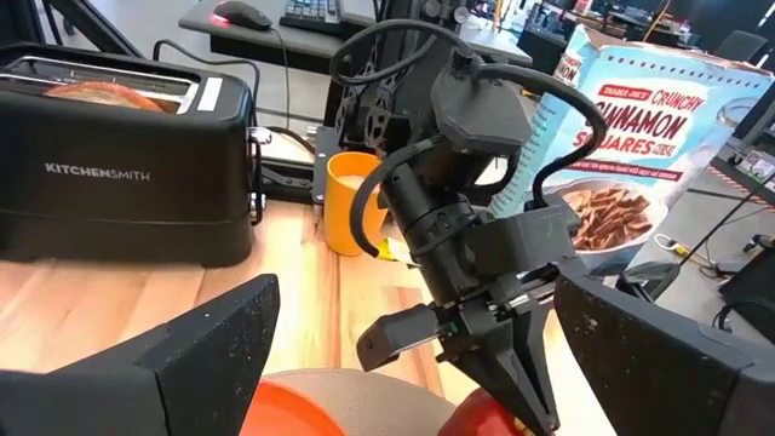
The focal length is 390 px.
If the image is turned a quarter turn counterclockwise, does the orange cup at (339,216) end up lower or higher than the toast slice at (98,90)? -> Higher
From the camera's view, is it false that the orange cup at (339,216) is to the left of the gripper? -> No
